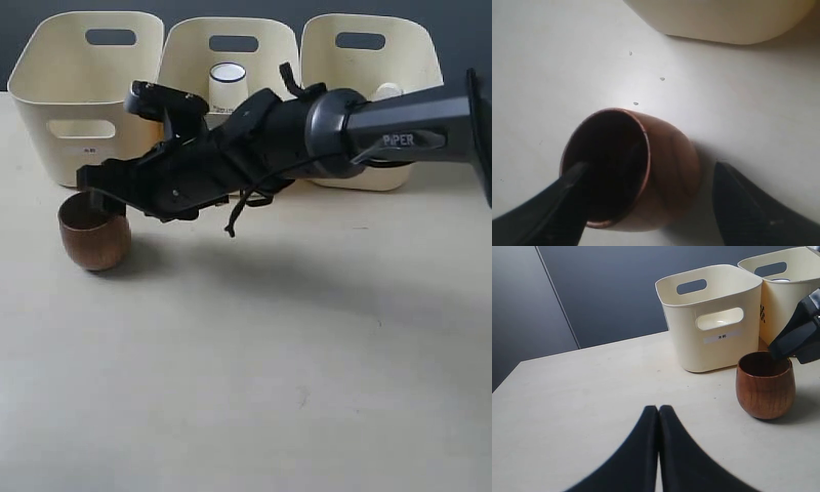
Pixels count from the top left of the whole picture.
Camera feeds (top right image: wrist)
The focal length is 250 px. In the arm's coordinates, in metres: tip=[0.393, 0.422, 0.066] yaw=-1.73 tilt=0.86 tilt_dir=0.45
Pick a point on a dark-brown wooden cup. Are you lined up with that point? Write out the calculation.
Dark-brown wooden cup: pixel (669, 163)
Where the gripper would land, going straight down: (669, 180)
Error right in the image: about -0.002 m
Error up in the image: about 0.010 m
Image right, in the arm's axes = (cos(yaw), sin(yaw)) = (cos(-1.73), sin(-1.73)) = (-0.159, -0.987)
Image up, in the arm's axes = (-sin(yaw), cos(yaw)) = (0.987, -0.159)
Move = error right * image right + error up * image up = -0.002 * (-0.159, -0.987) + 0.010 * (0.987, -0.159) = (0.010, 0.000) m
New position = tip + move = (0.393, 0.422) + (0.010, 0.000) = (0.403, 0.422) m
Distance to move = sqrt(0.010^2 + 0.000^2) = 0.010 m
Lined up (within 0.02 m)? 0.010 < 0.02, so yes
